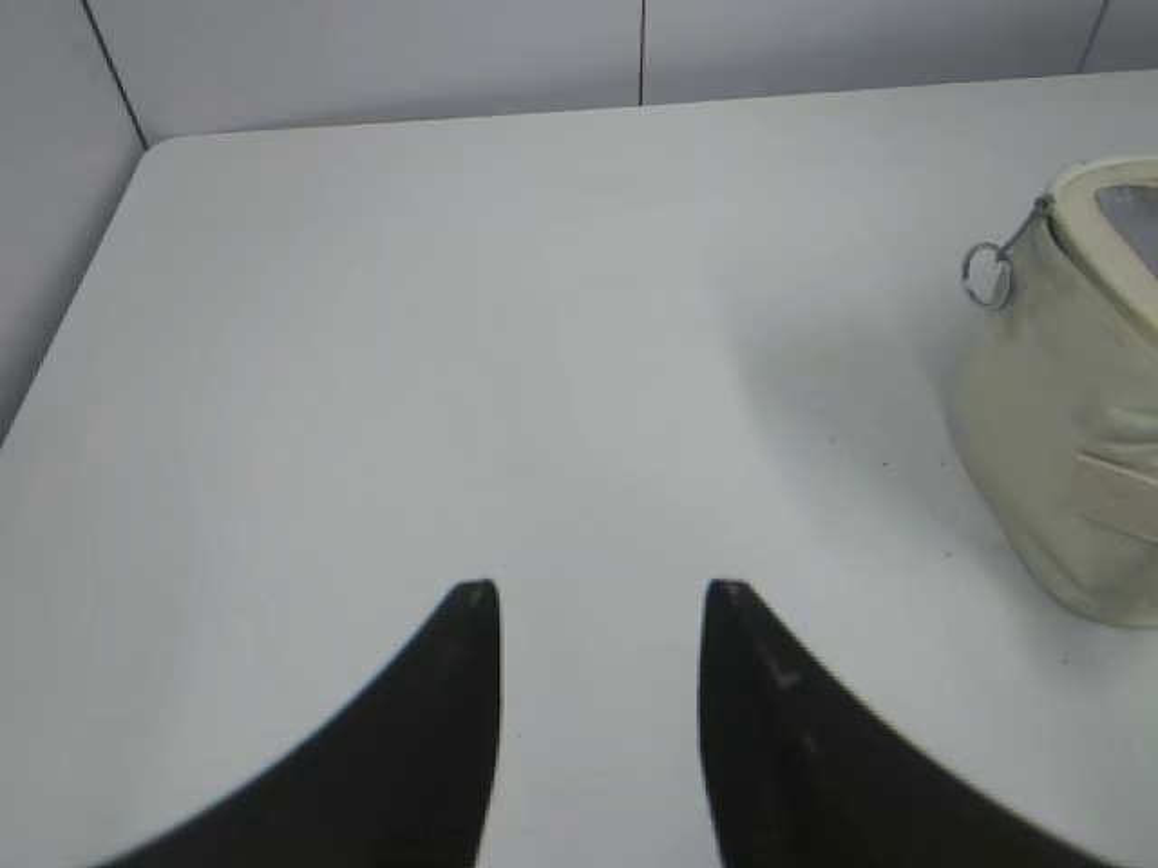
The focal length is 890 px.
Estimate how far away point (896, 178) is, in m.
0.641
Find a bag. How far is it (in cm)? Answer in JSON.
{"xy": [1055, 407], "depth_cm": 36.9}
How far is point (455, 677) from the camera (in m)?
0.090
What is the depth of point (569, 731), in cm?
36.7
